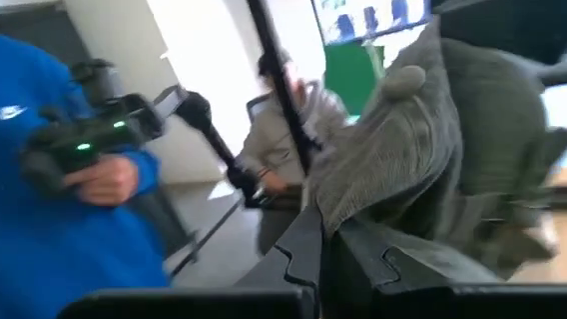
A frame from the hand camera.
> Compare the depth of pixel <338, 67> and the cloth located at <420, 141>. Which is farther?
pixel <338, 67>
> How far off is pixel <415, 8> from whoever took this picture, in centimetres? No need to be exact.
360
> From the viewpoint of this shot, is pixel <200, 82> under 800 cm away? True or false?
true
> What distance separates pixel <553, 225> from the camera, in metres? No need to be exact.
0.62
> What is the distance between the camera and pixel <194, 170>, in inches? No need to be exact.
154
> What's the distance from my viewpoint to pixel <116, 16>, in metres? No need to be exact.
2.93
